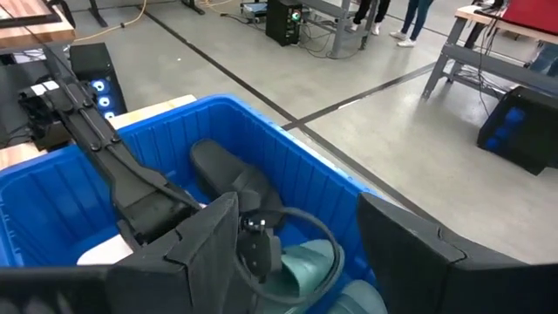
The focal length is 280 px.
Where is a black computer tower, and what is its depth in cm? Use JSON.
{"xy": [283, 20], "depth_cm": 343.2}
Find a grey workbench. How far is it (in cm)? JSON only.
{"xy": [509, 68], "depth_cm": 223.7}
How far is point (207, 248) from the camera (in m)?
0.067
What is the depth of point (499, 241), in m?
1.643
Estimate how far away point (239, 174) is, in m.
0.591
